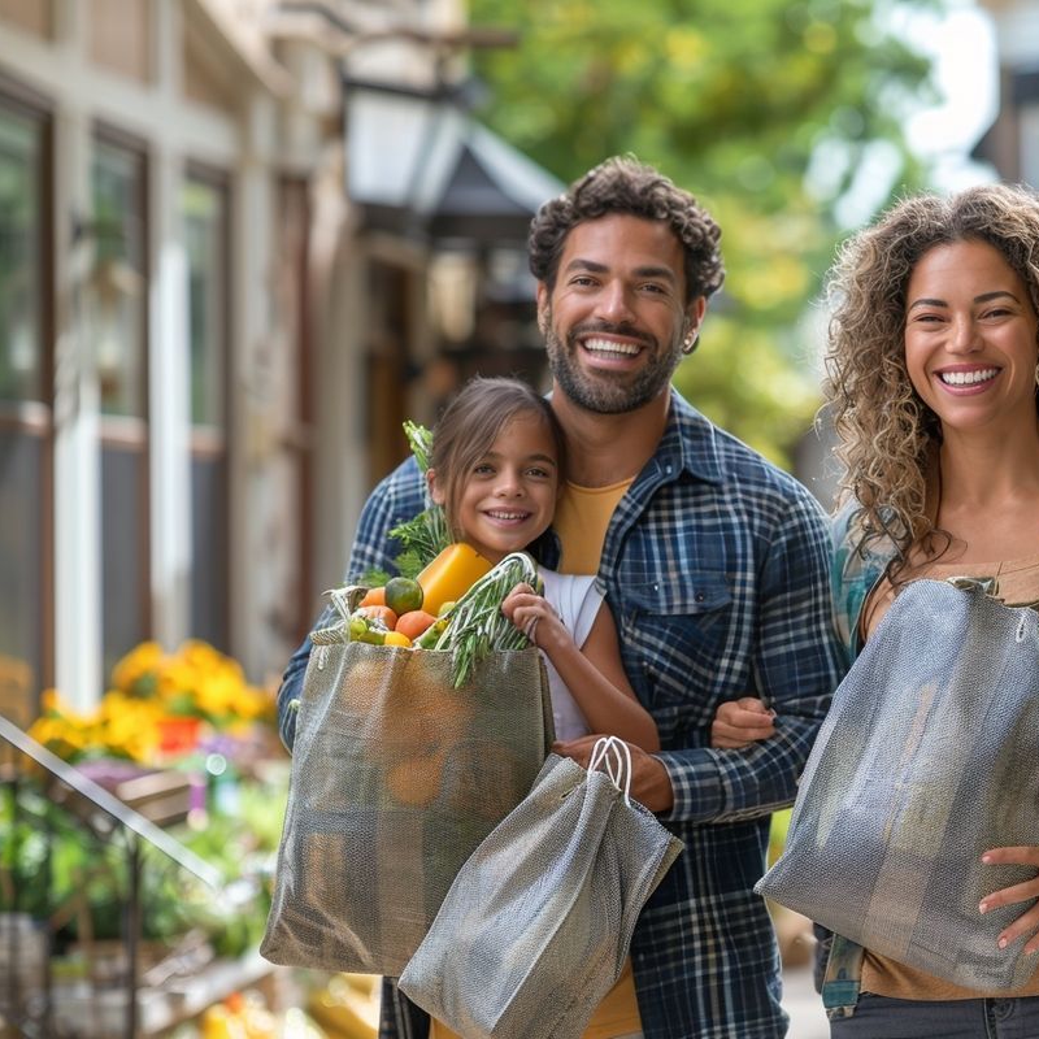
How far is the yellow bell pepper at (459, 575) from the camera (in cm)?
605.4
